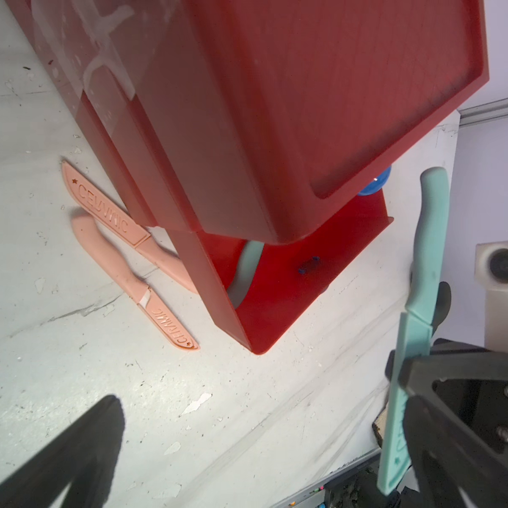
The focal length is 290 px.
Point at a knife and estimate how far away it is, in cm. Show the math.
Position in the image: (106, 255)
Opposite edges: (75, 216), (185, 349)
Apparent size = √((185 - 75)² + (349 - 216)²) = 173 px
Physical size ≈ 16.0 cm
Distance = focal length · physical size / apparent size = 290 · 16.0 / 173 = 26.8 cm
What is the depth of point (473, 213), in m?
0.69
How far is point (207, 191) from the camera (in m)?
0.12
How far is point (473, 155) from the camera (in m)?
0.71
